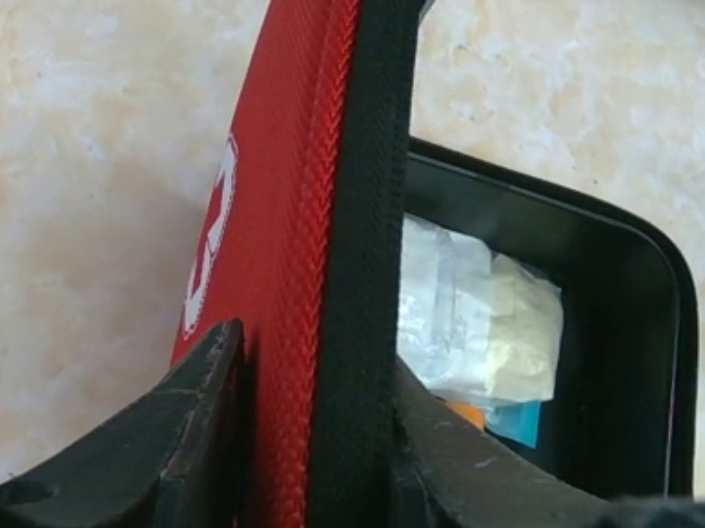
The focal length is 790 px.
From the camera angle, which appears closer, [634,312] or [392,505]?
[392,505]

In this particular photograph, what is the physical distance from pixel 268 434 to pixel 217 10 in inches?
16.53

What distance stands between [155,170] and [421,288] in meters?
0.16

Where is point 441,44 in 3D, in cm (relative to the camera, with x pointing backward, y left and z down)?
(-50.9, -5.6, -14.1)

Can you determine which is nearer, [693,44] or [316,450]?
[316,450]

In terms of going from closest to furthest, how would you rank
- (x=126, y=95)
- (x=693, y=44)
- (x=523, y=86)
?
(x=126, y=95)
(x=523, y=86)
(x=693, y=44)

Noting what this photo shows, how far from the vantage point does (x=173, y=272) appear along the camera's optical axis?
41.9cm

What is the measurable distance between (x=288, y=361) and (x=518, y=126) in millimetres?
425

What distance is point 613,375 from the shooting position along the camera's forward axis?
16.58 inches

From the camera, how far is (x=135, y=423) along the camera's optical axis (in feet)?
0.31

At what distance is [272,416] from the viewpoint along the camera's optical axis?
105 millimetres

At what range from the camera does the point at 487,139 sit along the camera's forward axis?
494 mm

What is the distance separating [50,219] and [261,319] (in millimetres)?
328

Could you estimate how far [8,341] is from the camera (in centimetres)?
38.7

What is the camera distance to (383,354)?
0.10 metres

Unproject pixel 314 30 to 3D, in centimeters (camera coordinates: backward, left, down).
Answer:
(-13.0, 0.7, -3.9)

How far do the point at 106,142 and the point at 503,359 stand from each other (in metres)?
0.25

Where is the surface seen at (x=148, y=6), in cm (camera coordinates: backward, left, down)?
(-46.6, 12.5, -15.7)

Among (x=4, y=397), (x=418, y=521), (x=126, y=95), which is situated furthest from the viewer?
(x=126, y=95)

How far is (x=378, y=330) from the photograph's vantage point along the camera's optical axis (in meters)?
0.10

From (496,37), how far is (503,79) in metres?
0.03

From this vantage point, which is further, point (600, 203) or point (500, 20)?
point (500, 20)

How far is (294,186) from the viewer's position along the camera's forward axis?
115 mm
